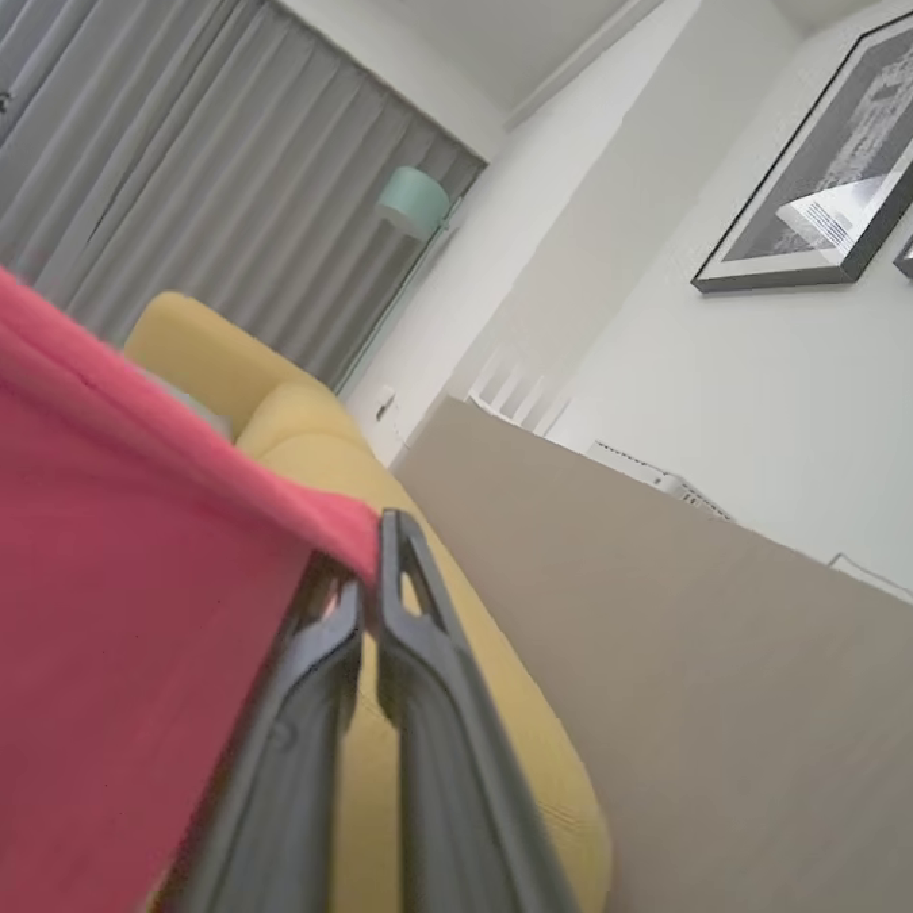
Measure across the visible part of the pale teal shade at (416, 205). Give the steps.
True size: about 29.9 cm
Opposite edges: (385, 185), (442, 221)
Apparent size = sqrt((442 - 385)^2 + (221 - 185)^2) = 67 px
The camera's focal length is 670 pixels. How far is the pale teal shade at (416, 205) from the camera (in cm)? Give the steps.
Distance = focal length * true size / apparent size = 670 * 29.9 / 67 = 299.0 cm
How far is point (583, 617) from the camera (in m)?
0.724
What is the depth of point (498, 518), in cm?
105.1
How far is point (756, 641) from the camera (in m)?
0.514
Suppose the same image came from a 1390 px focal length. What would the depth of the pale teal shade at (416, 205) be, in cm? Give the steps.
Distance = focal length * true size / apparent size = 1390 * 29.9 / 67 = 620.3 cm
